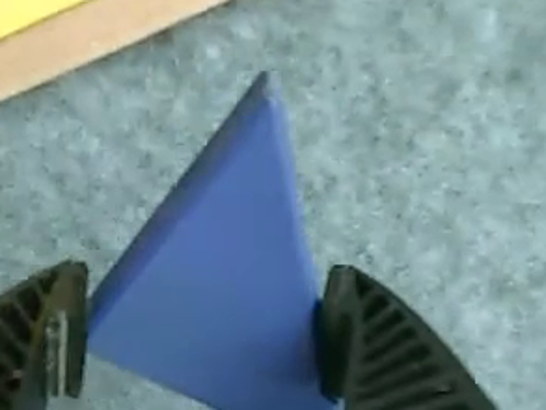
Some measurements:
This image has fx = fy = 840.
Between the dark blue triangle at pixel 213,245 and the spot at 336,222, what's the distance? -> 4.8 cm.
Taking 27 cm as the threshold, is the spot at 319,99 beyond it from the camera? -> Nope.
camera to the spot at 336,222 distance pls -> 17.2 cm.
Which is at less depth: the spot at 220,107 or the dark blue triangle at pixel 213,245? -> The dark blue triangle at pixel 213,245.
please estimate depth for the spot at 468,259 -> 17.9 cm.
